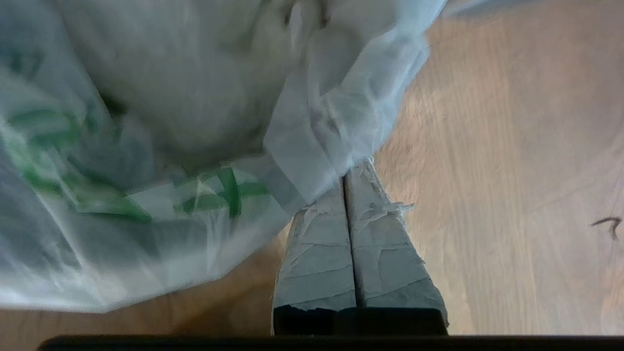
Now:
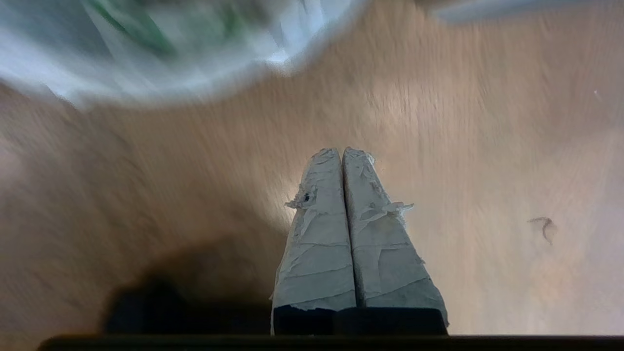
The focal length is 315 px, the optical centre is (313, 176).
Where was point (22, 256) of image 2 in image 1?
[42, 336]
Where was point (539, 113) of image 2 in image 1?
[587, 101]
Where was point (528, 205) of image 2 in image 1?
[588, 206]
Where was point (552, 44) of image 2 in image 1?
[591, 21]
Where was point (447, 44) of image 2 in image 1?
[468, 43]
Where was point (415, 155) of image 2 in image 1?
[449, 170]
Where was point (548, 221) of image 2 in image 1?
[616, 221]
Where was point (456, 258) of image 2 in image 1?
[511, 276]
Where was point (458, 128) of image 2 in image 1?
[494, 133]
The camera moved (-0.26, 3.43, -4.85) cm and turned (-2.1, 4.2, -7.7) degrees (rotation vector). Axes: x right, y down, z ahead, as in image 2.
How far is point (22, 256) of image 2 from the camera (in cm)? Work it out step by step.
Match in image 1: (42, 336)
Lens distortion: small
Corrected for the turn = (42, 336) rotated by (2.1, -4.2, 7.7) degrees = (-16, 292)
Shift in x = -16 - 22 = -38 px
Pixels from centre = -16 - 313 = -329 px
Depth = (focal length * move right - pixels from centre * move ahead) / shift = (315 * (-0.26) - (-329) * (-4.85)) / (-38) = (-81.9 - 1595.65) / (-38) = -1677.55 / (-38) = 44.1 cm
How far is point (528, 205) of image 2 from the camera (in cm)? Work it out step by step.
Match in image 1: (588, 206)
Lens distortion: small
Corrected for the turn = (588, 206) rotated by (2.1, -4.2, 7.7) degrees = (543, 226)
Shift in y = 226 - 205 = 21 px
Pixels from centre = 226 - 176 = 50 px
Depth = (focal length * move down - pixels from centre * move ahead) / shift = (315 * 3.43 - 50 * (-4.85)) / 21 = (1080.45 - (-242.5)) / 21 = 1322.95 / 21 = 63.0 cm
